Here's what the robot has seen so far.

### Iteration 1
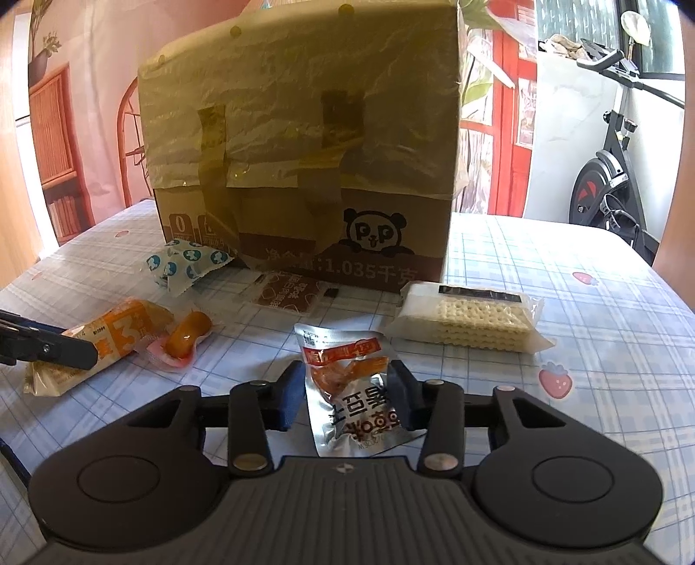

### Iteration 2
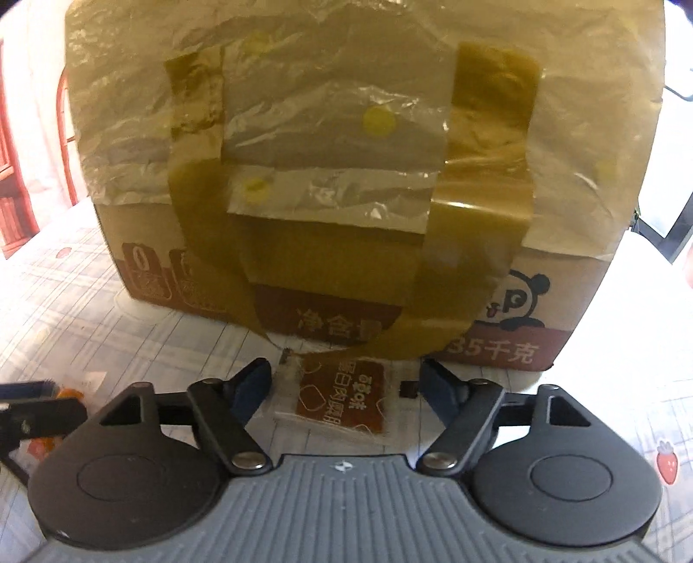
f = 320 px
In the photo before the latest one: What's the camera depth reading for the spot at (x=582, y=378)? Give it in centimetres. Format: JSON {"result_cm": 16.0}
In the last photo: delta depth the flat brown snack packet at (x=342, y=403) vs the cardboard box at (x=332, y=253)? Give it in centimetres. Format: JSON {"result_cm": 2.7}
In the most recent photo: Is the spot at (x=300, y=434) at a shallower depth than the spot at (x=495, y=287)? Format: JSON {"result": false}
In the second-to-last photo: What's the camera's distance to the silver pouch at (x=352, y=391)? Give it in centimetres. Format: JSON {"result_cm": 13.5}
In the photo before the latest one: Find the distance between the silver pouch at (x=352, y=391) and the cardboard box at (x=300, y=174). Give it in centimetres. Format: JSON {"result_cm": 13.4}
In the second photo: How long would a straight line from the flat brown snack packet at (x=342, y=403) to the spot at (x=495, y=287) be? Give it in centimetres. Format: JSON {"result_cm": 8.5}
